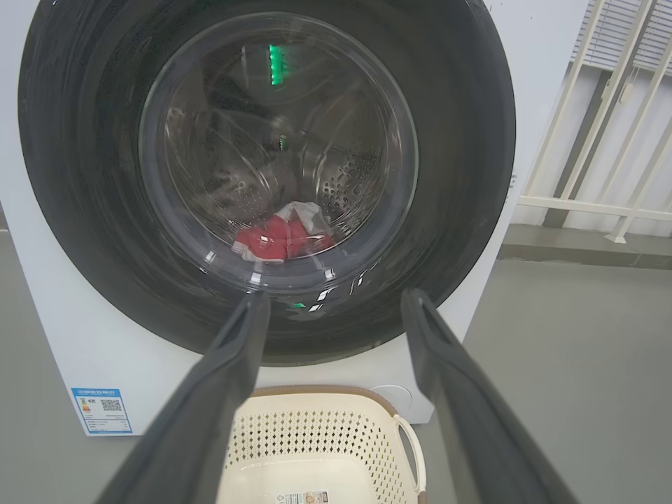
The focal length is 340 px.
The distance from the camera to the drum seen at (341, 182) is 0.49 m.
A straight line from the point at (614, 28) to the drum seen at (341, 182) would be 1.55 m long.
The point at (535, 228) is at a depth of 1.71 m.
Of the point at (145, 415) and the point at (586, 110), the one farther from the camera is the point at (586, 110).
